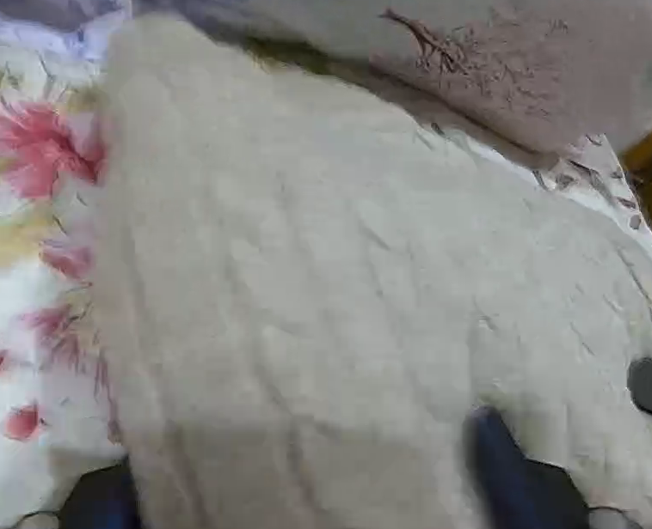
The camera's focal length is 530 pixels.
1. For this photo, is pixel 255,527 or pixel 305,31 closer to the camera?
Pixel 255,527
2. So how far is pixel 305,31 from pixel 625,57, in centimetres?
19.0cm
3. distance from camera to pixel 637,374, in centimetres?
20.1cm
